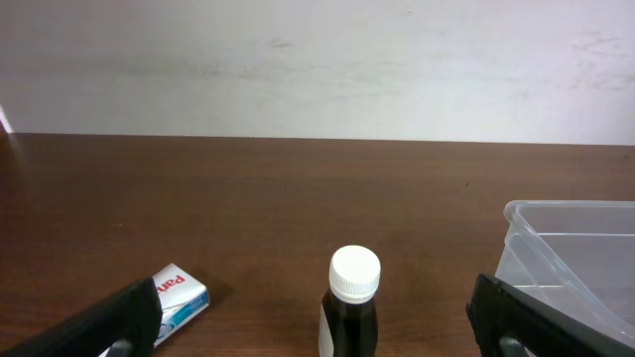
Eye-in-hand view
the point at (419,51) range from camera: 56 centimetres.
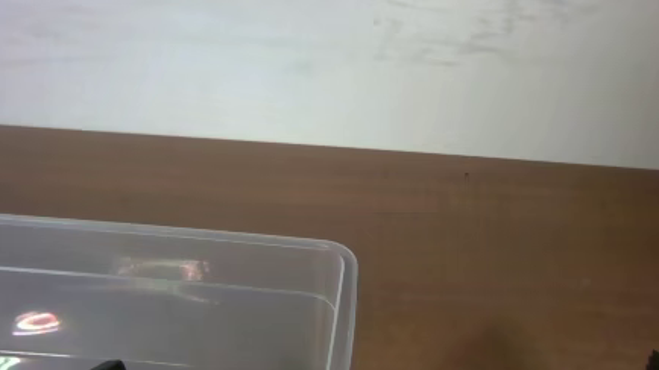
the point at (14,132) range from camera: 65 centimetres.
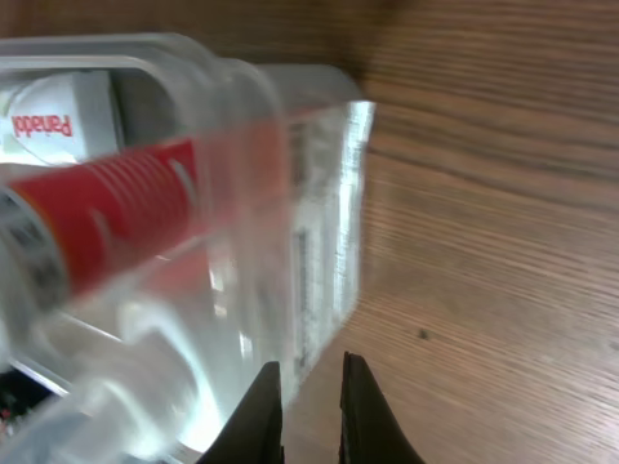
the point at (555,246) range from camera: 15 centimetres.
